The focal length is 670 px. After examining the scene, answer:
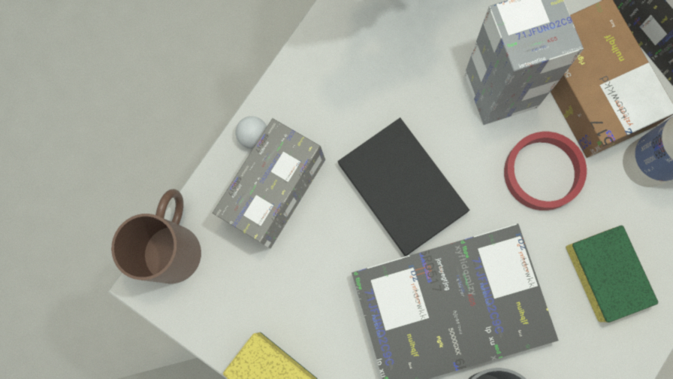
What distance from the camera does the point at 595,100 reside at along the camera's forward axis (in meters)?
0.76

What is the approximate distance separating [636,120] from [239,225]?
0.46m

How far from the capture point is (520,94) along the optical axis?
0.74m

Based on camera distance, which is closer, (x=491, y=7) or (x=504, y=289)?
(x=491, y=7)

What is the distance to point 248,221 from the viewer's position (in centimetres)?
75.1

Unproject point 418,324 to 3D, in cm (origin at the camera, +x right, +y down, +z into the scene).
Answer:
(9.3, 15.2, 76.1)

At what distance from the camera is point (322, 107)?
846 millimetres

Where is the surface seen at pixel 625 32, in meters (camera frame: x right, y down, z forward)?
(0.331, -0.180, 0.772)

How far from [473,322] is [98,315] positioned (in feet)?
3.94

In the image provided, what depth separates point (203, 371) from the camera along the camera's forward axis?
1.53 meters

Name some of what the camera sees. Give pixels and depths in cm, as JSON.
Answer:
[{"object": "book", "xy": [454, 306], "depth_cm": 76.2}, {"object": "mug", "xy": [155, 244], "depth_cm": 82.4}, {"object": "box", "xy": [270, 183], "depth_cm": 75.7}]

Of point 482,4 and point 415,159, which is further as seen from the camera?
point 482,4

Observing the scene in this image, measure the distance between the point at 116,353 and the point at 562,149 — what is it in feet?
4.13

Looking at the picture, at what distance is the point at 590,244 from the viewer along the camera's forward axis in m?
0.76

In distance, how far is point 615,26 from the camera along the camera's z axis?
77.4 centimetres

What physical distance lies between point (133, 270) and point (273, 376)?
197mm

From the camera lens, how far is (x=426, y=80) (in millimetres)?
844
